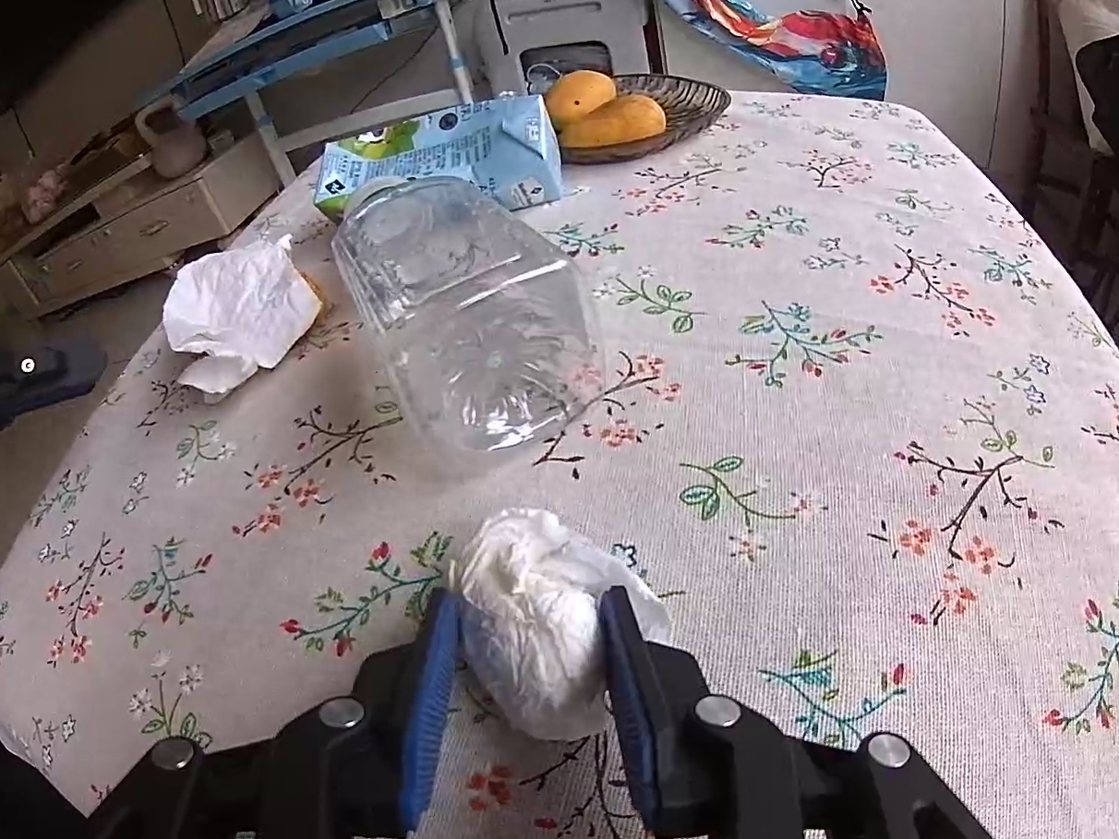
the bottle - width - 2.1 in
